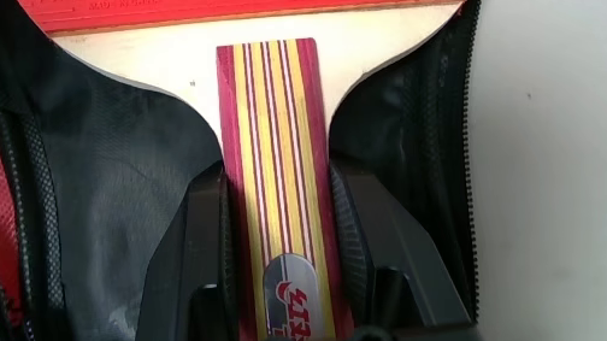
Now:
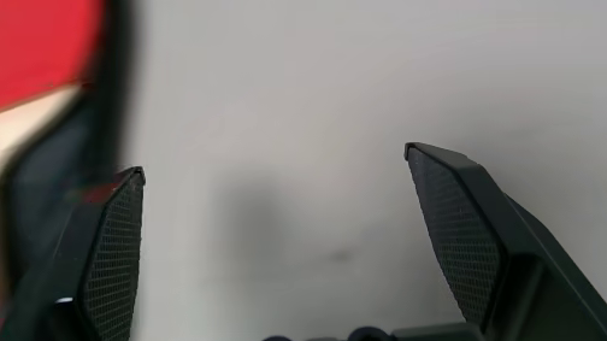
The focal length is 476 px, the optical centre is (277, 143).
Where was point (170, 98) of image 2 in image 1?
[532, 40]
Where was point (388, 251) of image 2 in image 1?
out of view
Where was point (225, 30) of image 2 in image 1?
out of view
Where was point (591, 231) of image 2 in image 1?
out of view
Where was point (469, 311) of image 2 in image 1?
on the gripper
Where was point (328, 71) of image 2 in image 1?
out of view
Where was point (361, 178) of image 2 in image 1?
out of view
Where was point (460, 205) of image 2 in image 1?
on the gripper
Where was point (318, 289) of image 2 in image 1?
out of view
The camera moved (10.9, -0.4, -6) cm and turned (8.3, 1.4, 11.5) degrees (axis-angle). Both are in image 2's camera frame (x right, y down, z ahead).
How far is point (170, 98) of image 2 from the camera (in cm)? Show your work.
Same point in image 1: (532, 40)
Lens distortion: small
With the camera's turn undone = (532, 40) rotated by (-8.3, -1.4, -11.5) degrees = (493, 65)
Shift in x = 493 - 170 = 323 px
Pixels from centre = 493 - 277 = 216 px
Depth = (focal length * move right - pixels from centre * move ahead) / shift = (476 * 10.9 - 216 * (-6)) / 323 = (5188.4 - (-1296)) / 323 = 6484.4 / 323 = 20.1 cm
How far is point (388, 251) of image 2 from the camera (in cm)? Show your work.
Same point in image 1: out of view, so can't triangulate
Depth by eye: about 17.1 cm
